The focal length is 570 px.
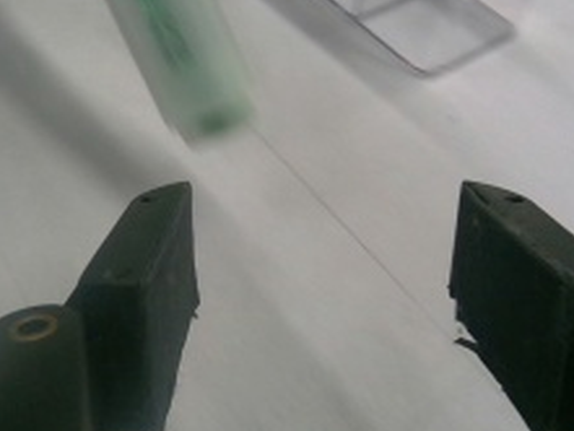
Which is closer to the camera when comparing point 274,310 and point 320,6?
point 274,310

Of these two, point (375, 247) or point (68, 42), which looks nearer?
point (375, 247)

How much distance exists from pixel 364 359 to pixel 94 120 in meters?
0.12

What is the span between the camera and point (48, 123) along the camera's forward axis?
198 millimetres

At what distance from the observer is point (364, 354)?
0.522 ft

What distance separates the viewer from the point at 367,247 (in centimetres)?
17.8

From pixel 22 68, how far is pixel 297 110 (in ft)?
0.35

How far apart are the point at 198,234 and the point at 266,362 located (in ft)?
0.15

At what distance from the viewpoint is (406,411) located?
0.496 feet

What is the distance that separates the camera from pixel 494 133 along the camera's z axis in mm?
208

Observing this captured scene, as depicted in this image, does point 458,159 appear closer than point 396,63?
Yes

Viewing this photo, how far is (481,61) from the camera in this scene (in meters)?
0.23

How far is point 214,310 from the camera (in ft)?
0.54

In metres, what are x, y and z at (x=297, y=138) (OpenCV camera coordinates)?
(0.004, -0.027, 0.201)

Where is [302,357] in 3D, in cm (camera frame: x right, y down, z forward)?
(0.4, 3.9, 15.7)

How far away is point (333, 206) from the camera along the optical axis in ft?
0.61

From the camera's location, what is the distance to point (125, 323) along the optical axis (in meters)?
0.07

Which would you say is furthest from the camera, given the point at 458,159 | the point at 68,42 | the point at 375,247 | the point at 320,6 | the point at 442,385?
the point at 320,6

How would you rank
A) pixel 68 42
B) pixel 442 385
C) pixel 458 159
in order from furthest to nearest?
pixel 68 42, pixel 458 159, pixel 442 385

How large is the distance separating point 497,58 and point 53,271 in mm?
187

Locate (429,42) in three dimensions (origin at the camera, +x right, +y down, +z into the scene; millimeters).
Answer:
(59, -71, 231)

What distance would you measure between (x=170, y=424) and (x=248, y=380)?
0.02m

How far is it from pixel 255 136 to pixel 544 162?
0.338ft
